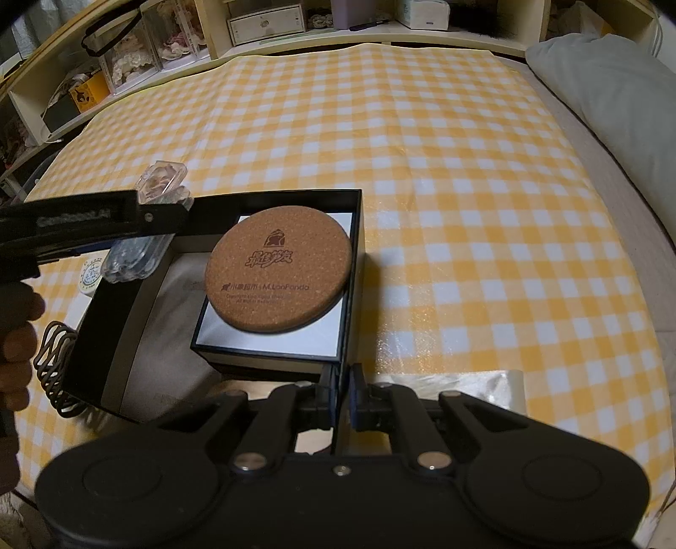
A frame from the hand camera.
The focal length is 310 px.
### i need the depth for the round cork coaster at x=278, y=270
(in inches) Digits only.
7.5

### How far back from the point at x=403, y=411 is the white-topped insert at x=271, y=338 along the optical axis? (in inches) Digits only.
3.9

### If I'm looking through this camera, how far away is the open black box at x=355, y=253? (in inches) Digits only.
7.5

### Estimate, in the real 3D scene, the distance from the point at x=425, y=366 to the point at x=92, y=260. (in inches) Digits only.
14.3

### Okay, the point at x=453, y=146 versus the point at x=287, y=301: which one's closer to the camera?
point at x=287, y=301

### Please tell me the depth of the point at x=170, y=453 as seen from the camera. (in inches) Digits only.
2.1

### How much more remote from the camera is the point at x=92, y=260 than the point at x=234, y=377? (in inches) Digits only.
2.7

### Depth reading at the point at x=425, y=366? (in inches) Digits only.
8.1

